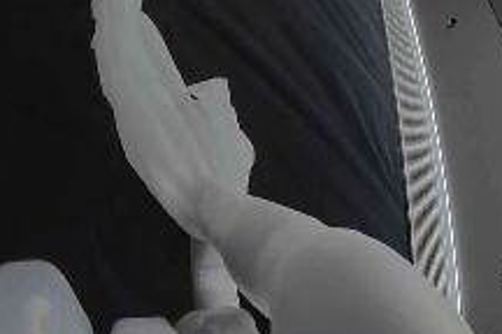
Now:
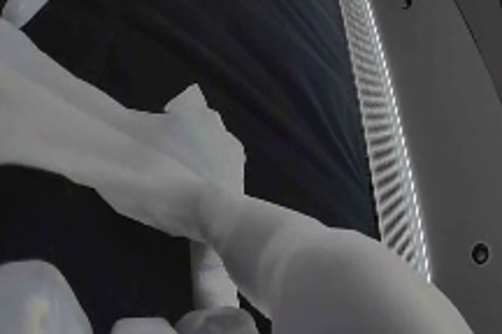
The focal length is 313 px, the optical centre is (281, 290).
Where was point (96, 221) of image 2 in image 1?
[142, 196]
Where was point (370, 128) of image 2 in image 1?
[408, 143]
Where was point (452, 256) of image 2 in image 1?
[484, 280]
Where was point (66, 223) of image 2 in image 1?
[112, 194]
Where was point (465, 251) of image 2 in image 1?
[498, 276]
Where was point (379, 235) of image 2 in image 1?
[410, 250]
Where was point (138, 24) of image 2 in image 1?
[193, 9]
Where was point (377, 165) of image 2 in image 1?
[413, 180]
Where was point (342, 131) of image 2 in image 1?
[382, 142]
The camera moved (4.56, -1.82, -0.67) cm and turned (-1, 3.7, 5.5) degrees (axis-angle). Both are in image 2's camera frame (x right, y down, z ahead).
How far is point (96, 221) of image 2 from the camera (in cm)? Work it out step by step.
Same point in image 1: (142, 196)
Lens distortion: too large to triangulate
Estimated depth ≈ 53.5 cm
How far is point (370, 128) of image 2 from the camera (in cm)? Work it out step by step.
Same point in image 1: (408, 143)
Lens distortion: too large to triangulate
Estimated depth ≈ 171.3 cm
